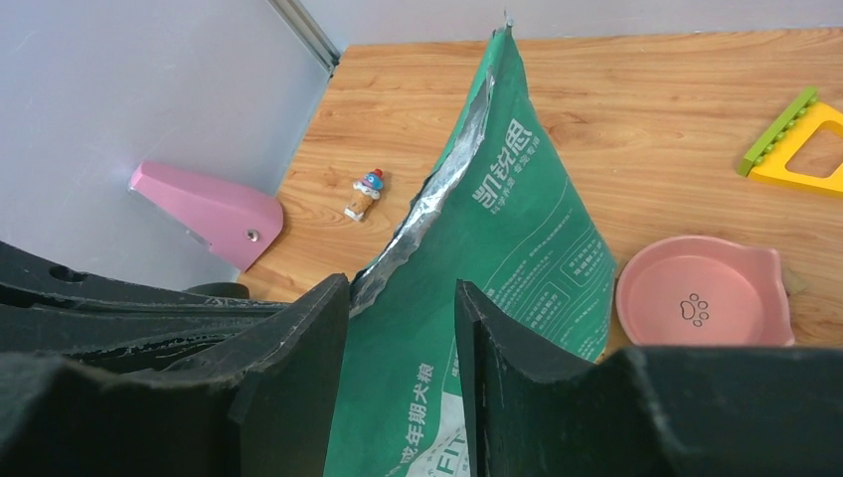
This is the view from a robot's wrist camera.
The gap between the jaw tips and the pink bowl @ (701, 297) is about thirty-seven centimetres.
The remaining forward travel before the fingers are even with the bag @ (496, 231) is four centimetres.
Relative to the jaws, the side-to-side position of the bag is four centimetres right.
